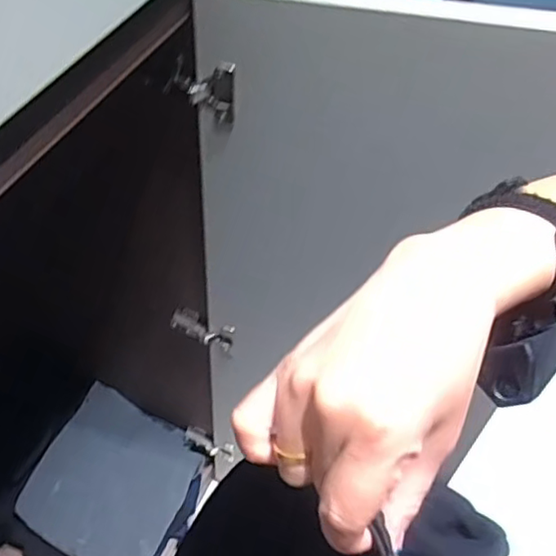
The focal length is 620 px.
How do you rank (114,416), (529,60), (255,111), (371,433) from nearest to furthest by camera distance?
(371,433)
(529,60)
(255,111)
(114,416)

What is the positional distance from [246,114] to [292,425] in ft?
1.480

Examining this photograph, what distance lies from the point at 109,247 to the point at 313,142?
43.5cm

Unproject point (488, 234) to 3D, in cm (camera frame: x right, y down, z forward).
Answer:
(9.6, -2.0, 30.3)

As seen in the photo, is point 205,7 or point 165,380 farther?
point 165,380

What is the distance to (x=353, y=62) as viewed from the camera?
1.813 ft

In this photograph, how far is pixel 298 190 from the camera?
0.696m

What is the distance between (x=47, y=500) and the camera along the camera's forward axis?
1094mm

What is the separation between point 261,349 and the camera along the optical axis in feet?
3.043

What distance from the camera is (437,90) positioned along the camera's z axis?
1.849ft

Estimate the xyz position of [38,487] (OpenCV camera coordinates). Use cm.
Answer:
(-45.3, 39.6, 110.4)

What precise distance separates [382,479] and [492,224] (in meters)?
0.150

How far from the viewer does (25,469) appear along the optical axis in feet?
3.559

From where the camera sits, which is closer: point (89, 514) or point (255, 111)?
point (255, 111)

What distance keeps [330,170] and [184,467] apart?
748 millimetres

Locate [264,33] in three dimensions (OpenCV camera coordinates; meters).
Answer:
(-0.014, -0.212, 0.552)

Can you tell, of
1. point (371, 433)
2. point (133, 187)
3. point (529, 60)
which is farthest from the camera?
point (133, 187)

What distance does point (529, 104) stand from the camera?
0.567m

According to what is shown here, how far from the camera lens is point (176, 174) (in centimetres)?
84.5

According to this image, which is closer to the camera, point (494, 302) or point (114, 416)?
point (494, 302)

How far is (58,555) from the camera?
1051mm

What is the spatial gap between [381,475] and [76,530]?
101.5cm
